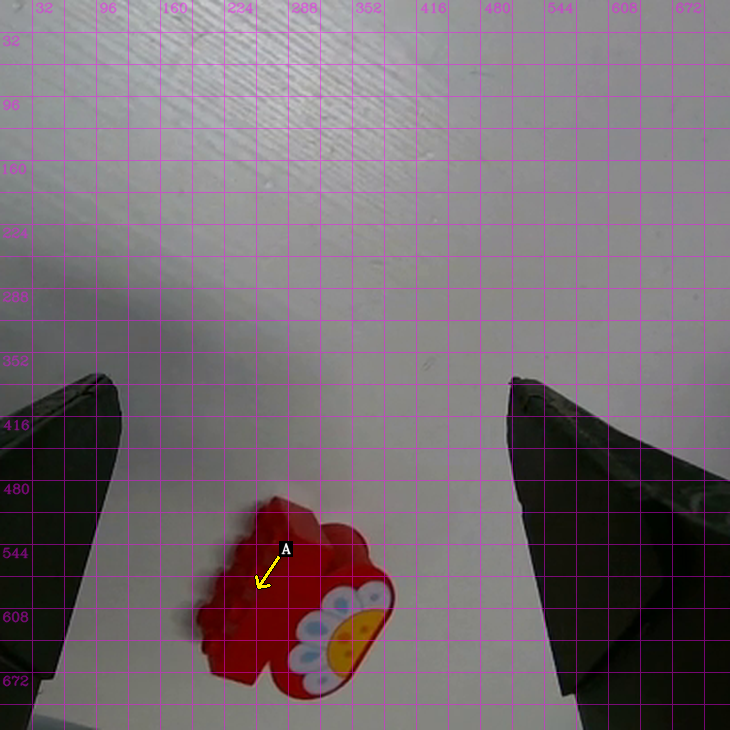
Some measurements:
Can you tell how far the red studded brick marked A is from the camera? Around 10.4 inches.
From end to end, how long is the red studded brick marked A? Around 2.7 inches.
